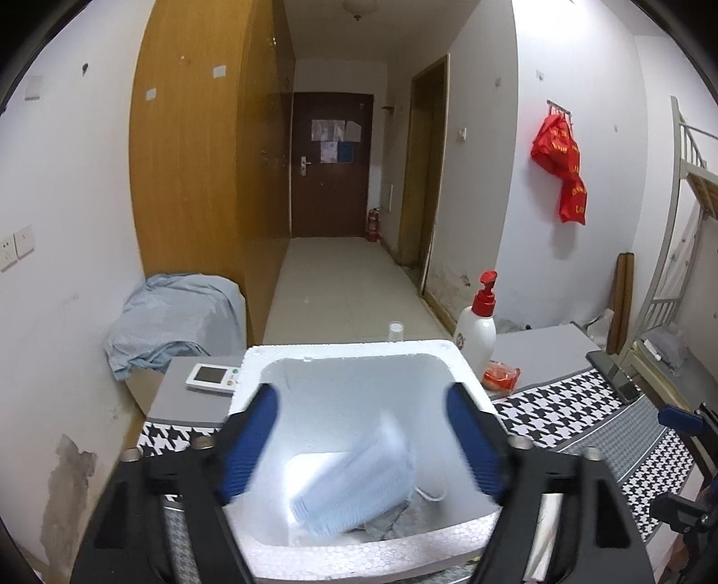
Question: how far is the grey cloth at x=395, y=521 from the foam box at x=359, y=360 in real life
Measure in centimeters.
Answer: 17.0 cm

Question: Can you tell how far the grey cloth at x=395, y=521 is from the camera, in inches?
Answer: 8.4 in

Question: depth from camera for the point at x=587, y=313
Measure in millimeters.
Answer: 1647 mm

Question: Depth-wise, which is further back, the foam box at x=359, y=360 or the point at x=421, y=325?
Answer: the point at x=421, y=325

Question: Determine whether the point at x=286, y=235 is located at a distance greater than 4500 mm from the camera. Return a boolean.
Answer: false

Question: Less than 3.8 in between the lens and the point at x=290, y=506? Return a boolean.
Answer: false

